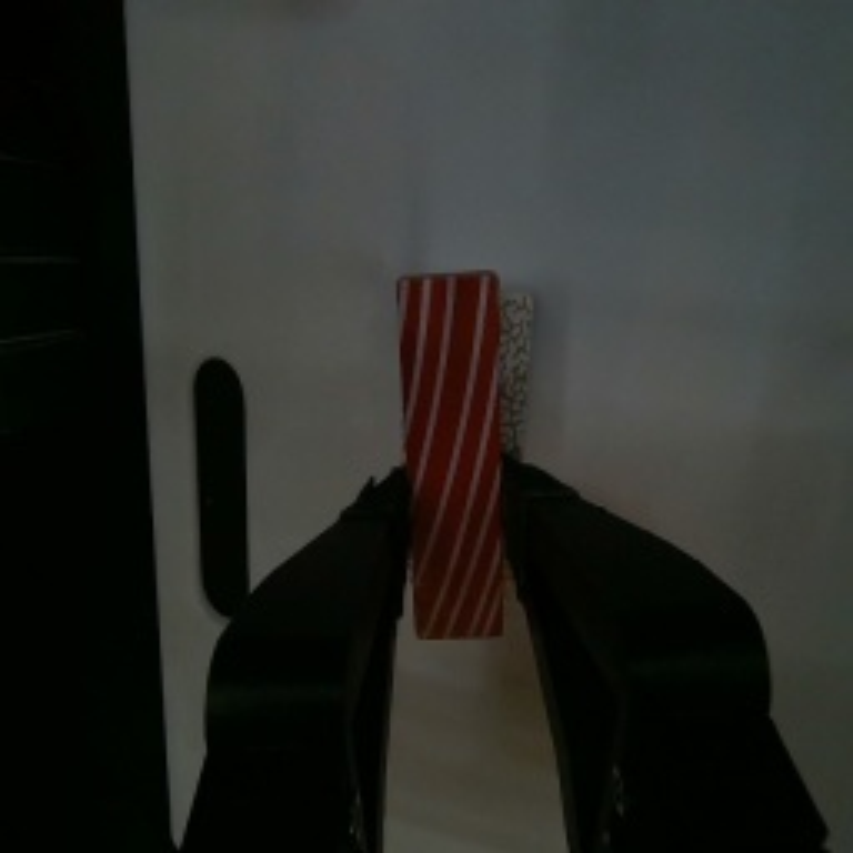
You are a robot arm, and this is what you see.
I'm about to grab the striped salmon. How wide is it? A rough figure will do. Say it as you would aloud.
twenty-four millimetres
